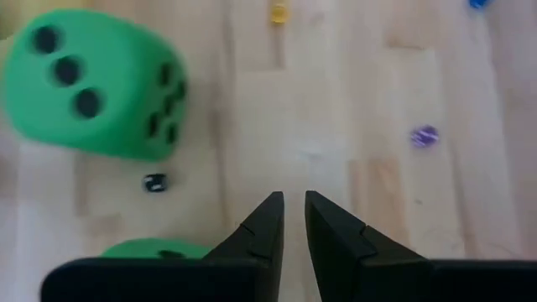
Q1. Mirror the photo across its vertical centre line. From the tiny purple die near 424,135, which way is the teal die near 96,74 now, right or left?
A. left
B. right
A1. B.

Q2. If the only one of the tiny purple die near 424,135 and the teal die near 96,74 left unmoved is the one nearest the lens, is the teal die near 96,74 left unmoved?
A. no
B. yes
A2. B.

Q3. To set a sponge in the opposite half of the image from the teal die near 96,74, should the robot put it in the left or right half?
A. right
B. left
A3. A.

Q4. If the picture loses rows of pixels from its top, does the teal die near 96,74 outlast the tiny purple die near 424,135?
A. no
B. yes
A4. A.

Q5. Splitting the photo down the middle, which half would be safe to throw away if the tiny purple die near 424,135 is needed, right or left?
A. right
B. left
A5. B.

